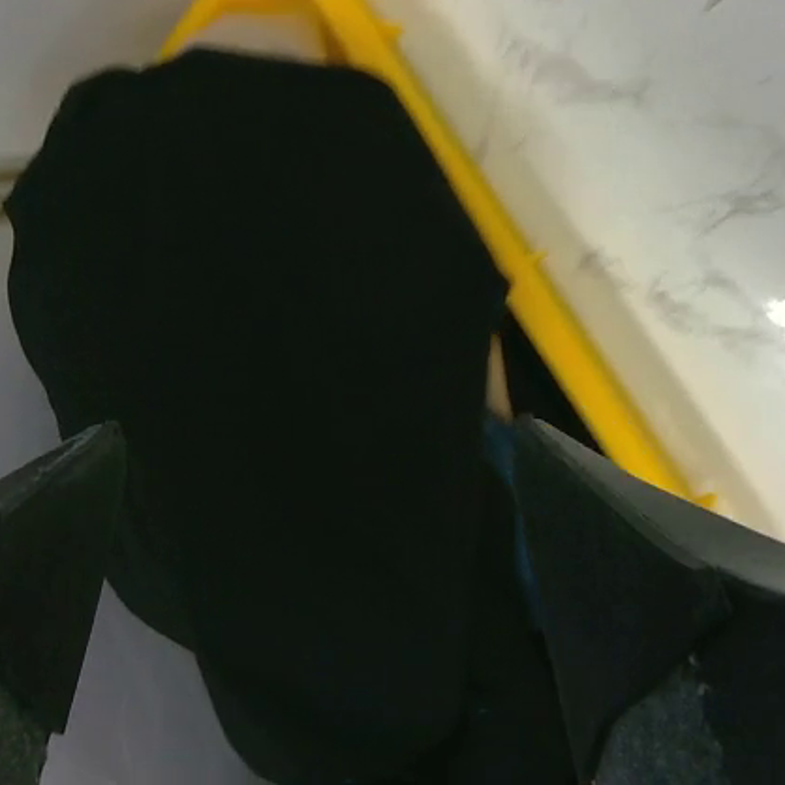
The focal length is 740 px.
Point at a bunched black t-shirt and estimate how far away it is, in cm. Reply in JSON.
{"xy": [258, 299], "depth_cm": 26.0}
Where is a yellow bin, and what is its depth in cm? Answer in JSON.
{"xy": [462, 166], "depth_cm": 29.5}
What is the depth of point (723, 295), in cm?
29.9
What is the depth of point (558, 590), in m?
0.115
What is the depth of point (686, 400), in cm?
31.7
